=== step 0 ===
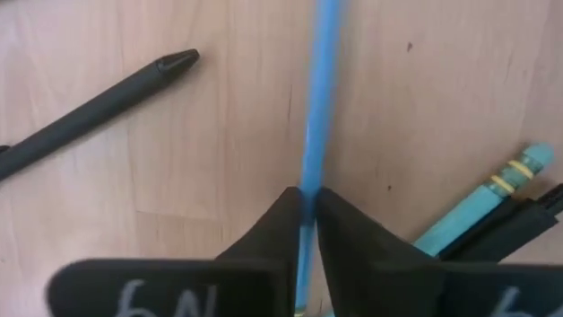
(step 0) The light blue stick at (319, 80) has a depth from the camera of 93 mm.
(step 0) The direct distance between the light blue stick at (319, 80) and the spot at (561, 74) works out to 67 mm.
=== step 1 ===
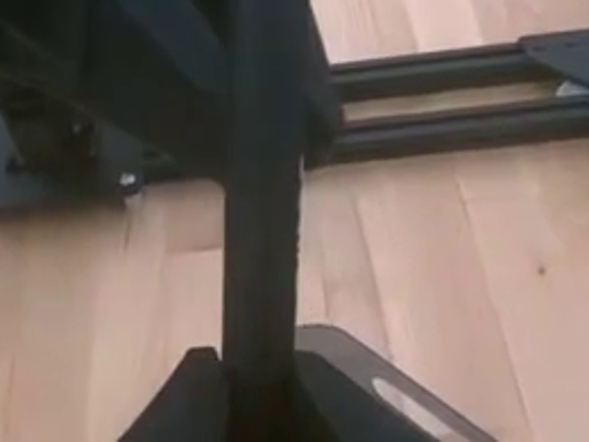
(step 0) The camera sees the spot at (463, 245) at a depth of 95 mm.
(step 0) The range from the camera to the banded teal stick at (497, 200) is 89 mm.
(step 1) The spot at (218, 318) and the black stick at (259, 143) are 352 mm apart.
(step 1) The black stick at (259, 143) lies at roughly 95 mm from the camera.
